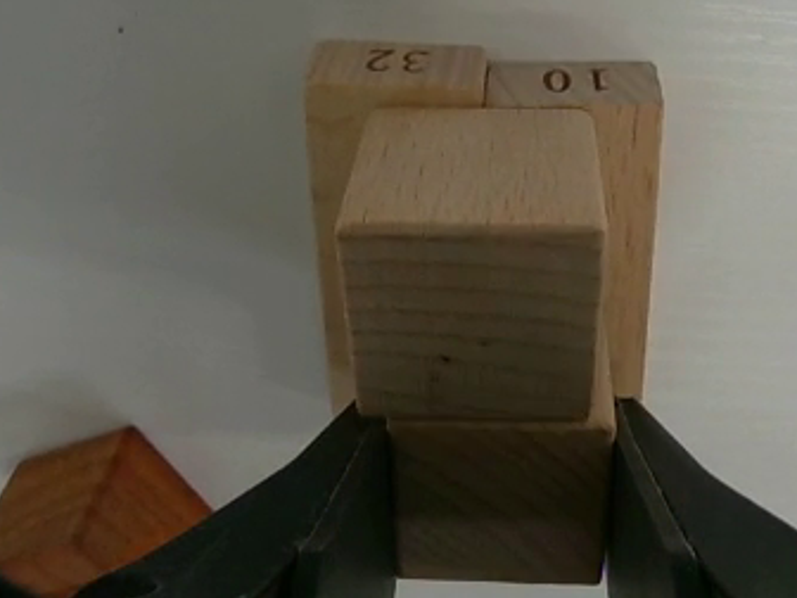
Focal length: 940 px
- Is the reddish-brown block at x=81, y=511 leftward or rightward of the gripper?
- left
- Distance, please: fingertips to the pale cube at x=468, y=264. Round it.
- 0.05 meters
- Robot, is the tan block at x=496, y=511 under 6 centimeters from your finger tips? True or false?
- true
